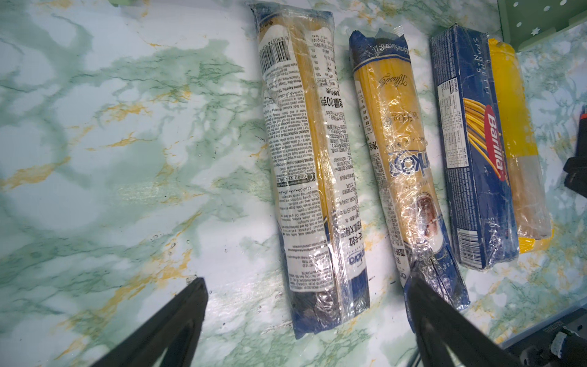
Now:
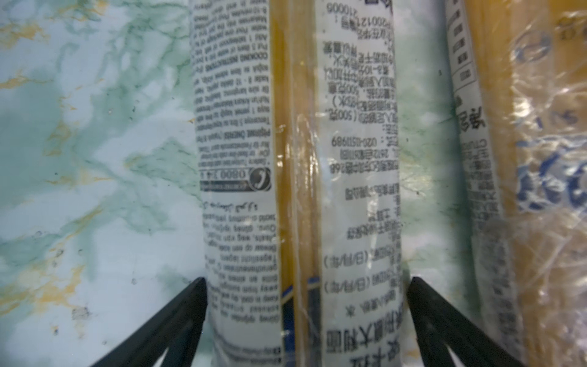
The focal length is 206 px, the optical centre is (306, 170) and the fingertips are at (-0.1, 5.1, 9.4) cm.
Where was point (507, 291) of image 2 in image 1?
[392, 207]
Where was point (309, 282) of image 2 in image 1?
[332, 212]
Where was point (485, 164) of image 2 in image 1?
[379, 162]
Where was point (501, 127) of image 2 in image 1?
[382, 148]
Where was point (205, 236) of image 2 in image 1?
[285, 206]
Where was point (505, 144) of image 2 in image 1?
[384, 154]
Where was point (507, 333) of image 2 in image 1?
[394, 223]
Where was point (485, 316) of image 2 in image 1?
[387, 221]
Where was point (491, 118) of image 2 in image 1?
[379, 145]
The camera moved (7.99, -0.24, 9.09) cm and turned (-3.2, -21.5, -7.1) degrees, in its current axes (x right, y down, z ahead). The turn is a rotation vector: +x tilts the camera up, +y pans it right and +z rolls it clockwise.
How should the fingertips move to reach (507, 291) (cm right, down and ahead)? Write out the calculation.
Same point in image 1: (392, 207)
Lens distortion: small
With the camera's turn undone = (392, 207) rotated by (3.2, 21.5, 7.1) degrees = (497, 222)
Shift in y = 222 − 291 = -69 px
Pixels from centre = 222 − 170 = 52 px
Depth = (focal length × move down − pixels from centre × move ahead) ÷ shift = (206 × (-0.24) − 52 × 9.09) ÷ (-69) = (-49.44 − 472.68) ÷ (-69) = -522.12 ÷ (-69) = 7.6 cm
Right of the camera ≈ 7.4 cm
Down from the camera ≈ 4.2 cm
From the fingertips = (right, down, depth) − fingertips = (7.4, 4.2, 7.6) − (-0.1, 5.1, 9.4) = (7.5, -0.9, -1.8) cm
Between the fingers? no
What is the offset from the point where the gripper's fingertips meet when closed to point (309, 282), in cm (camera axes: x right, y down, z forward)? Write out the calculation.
Same point in image 1: (332, 212)
Lens distortion: small
With the camera's turn undone = (332, 212) rotated by (3.2, 21.5, 7.1) degrees = (412, 213)
Shift in x = 412 − 309 = 103 px
Pixels from centre = 412 − 306 = 106 px
Depth = (focal length × move right − pixels from centre × move ahead) ÷ shift = (206 × 7.99 − 106 × 9.09) ÷ 103 = (1645.94 − 963.54) ÷ 103 = 682.4 ÷ 103 = 6.6 cm
Right of the camera ≈ 0.1 cm
Down from the camera ≈ 3.4 cm
From the fingertips = (right, down, depth) − fingertips = (0.1, 3.4, 6.6) − (-0.1, 5.1, 9.4) = (0.2, -1.7, -2.8) cm
Between the fingers? no
